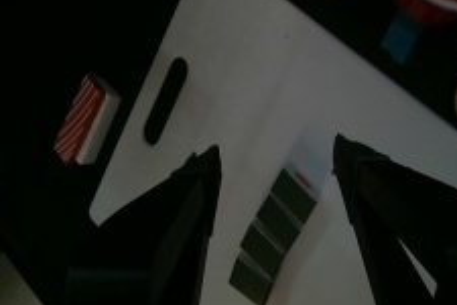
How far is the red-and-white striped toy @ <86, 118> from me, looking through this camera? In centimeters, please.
Roughly 36.0 cm from the viewpoint.
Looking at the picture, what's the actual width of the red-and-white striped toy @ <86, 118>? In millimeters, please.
My estimate is 47 mm.
